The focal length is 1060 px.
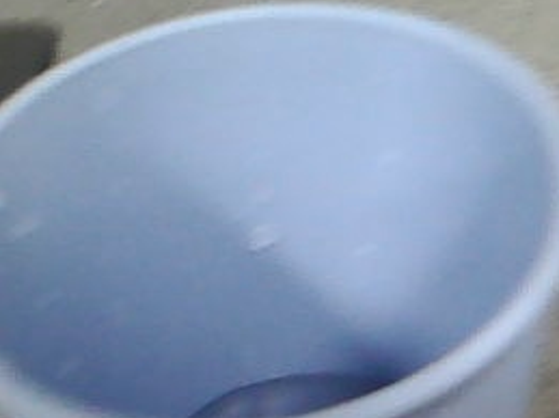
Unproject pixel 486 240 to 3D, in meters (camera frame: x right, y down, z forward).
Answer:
(0.030, 0.005, 0.152)

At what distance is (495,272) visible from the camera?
151 millimetres

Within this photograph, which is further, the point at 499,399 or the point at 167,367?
the point at 167,367

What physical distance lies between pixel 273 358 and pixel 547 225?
74 mm

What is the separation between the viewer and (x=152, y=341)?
170mm

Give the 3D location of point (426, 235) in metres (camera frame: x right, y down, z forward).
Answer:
(0.023, 0.004, 0.164)

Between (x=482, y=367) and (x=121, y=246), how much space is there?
67 mm

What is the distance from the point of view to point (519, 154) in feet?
0.461

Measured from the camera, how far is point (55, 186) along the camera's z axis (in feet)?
0.482

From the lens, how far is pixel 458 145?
0.152 m

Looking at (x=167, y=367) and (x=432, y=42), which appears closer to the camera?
(x=432, y=42)

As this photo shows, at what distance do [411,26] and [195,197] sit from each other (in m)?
0.042

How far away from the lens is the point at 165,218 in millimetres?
163

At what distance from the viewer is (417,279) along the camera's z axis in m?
0.170

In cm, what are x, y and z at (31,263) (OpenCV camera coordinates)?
(-3.3, 0.7, 14.2)

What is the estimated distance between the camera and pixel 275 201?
17.1 centimetres

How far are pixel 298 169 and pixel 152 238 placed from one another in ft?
0.083

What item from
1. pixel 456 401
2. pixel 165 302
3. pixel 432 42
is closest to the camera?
pixel 456 401

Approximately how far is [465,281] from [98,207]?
5.6 centimetres

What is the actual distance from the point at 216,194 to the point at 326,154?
18mm

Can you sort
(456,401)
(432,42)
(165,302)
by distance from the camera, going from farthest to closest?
(165,302) > (432,42) > (456,401)

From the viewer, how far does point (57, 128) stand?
14.6 centimetres
